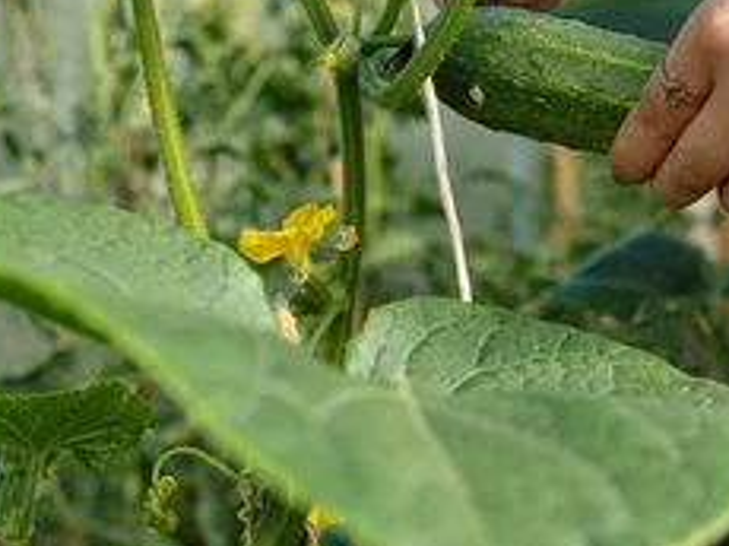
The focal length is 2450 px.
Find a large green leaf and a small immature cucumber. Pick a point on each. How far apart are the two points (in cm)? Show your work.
Large green leaf: pixel (413, 417), depth ≈ 53.3 cm
Small immature cucumber: pixel (546, 77), depth ≈ 76.3 cm
Offset across the image ≈ 7.7 cm
Depth offset = 76.3 - 53.3 = 23.0 cm
Total distance = √(offset across the image² + depth offset²) = √(7.7² + 23.0²) = 24.3 cm
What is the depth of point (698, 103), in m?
0.736
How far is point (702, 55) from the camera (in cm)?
71.7
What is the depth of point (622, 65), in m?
0.772
